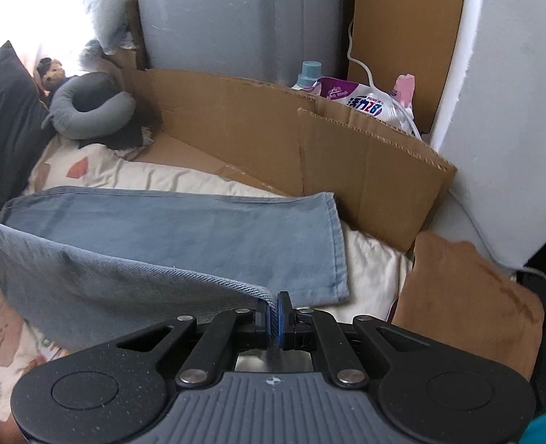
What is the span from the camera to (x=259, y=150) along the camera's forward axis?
476 millimetres

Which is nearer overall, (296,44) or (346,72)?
(296,44)

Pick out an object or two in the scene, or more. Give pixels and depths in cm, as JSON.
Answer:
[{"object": "folded brown garment", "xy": [468, 293], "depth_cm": 23.5}, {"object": "detergent bag", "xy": [364, 99], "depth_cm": 35.5}, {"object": "grey neck pillow", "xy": [90, 110], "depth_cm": 57.1}]

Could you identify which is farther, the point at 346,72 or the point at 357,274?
the point at 346,72

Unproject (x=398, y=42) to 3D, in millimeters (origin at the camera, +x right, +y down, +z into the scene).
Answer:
(246, -361, 399)

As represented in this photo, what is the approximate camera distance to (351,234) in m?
0.40

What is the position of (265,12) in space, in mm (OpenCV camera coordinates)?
(-15, -363, 357)

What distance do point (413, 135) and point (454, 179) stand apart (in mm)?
85

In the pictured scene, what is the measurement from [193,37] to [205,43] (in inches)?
1.59

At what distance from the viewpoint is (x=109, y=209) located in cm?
47.7

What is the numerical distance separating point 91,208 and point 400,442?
61.8 centimetres

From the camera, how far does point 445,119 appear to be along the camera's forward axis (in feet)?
0.92

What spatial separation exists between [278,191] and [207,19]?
38.4 centimetres

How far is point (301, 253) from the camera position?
1.266 ft

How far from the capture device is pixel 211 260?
402mm

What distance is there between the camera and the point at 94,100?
22.59 inches

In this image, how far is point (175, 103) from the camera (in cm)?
58.1

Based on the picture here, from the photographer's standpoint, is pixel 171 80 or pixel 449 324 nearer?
pixel 449 324
